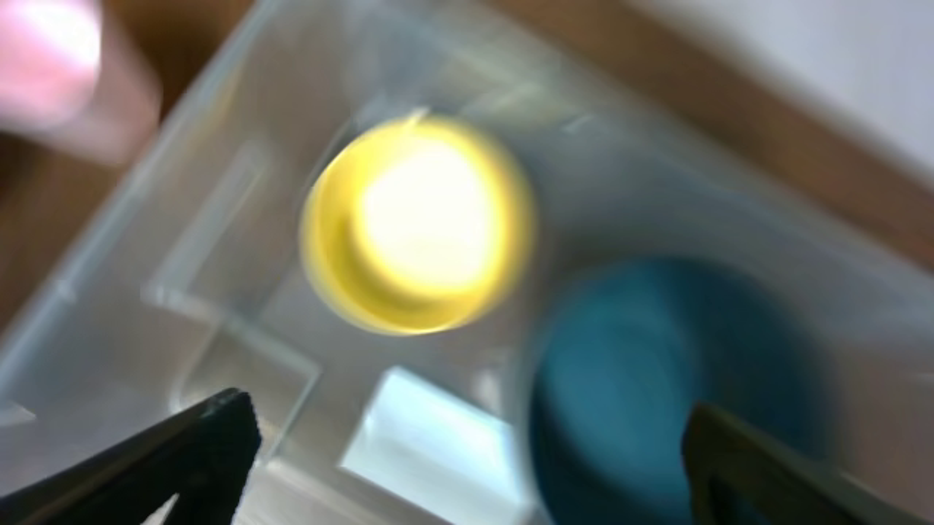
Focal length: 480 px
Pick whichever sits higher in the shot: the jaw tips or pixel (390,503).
the jaw tips
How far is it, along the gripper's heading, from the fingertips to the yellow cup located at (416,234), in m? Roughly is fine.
about 0.23 metres
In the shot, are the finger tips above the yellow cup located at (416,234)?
no
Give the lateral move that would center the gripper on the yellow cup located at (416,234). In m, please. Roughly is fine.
0.03 metres to the left
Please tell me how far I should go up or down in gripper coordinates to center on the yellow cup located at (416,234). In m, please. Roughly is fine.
0.05 metres down
